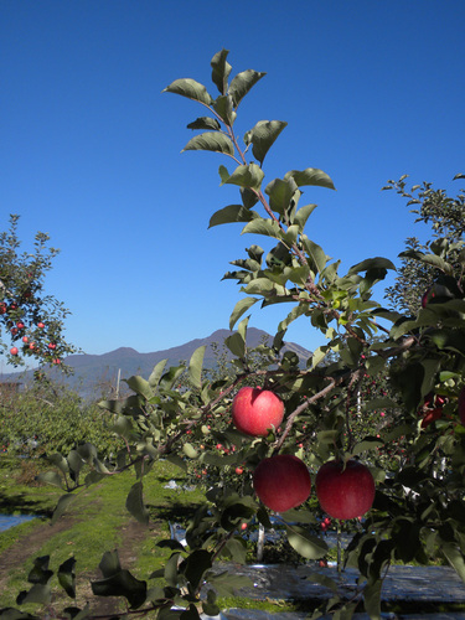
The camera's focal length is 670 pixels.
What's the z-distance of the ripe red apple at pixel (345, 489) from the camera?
93.4 cm.
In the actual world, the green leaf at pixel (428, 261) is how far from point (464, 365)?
16.1 cm.
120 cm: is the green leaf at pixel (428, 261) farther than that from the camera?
No.
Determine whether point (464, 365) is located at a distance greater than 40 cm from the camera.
Yes.
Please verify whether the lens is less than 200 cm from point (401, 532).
Yes.
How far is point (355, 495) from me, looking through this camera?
93.5 cm.
